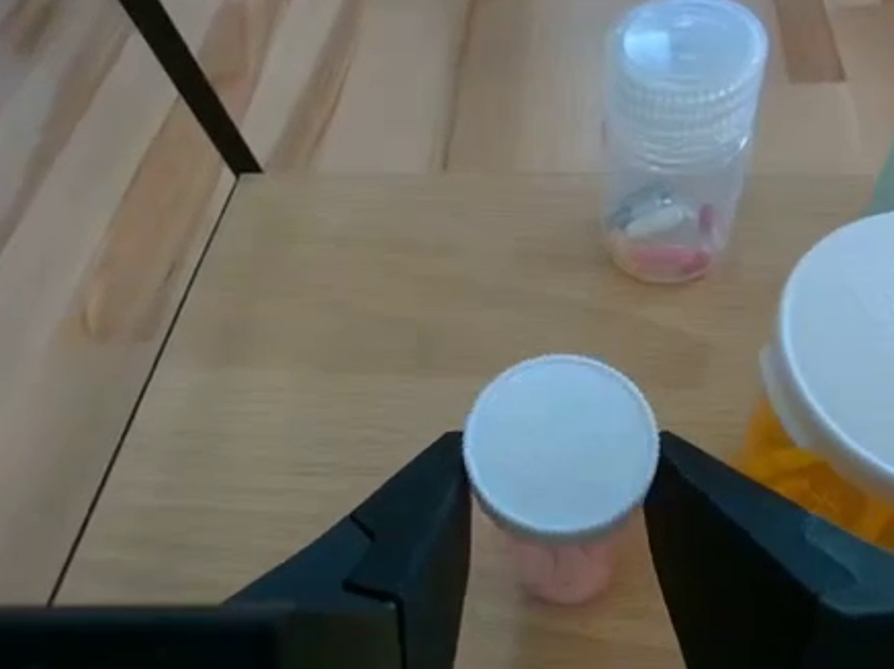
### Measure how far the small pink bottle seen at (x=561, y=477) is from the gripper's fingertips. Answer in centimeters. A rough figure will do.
2

